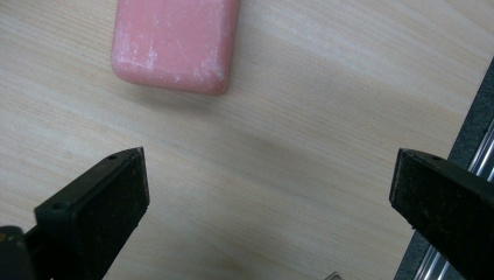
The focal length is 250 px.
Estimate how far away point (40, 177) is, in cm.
14.4
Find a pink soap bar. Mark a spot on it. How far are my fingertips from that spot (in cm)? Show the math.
Where the fingertips would meet: at (266, 154), depth: about 11.2 cm
Pink soap bar: at (174, 34), depth: about 11.0 cm
Ahead = object depth - fingertip depth = 11.0 - 11.2 = -0.2 cm
Right of the fingertips: about -4.0 cm
Down from the fingertips: about -5.2 cm
Distance = sqrt(ahead^2 + right^2 + down^2) = sqrt((-0.2)^2 + (-4.0)^2 + (-5.2)^2) = 6.6 cm
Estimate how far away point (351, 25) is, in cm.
14.1
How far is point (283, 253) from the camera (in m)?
0.150
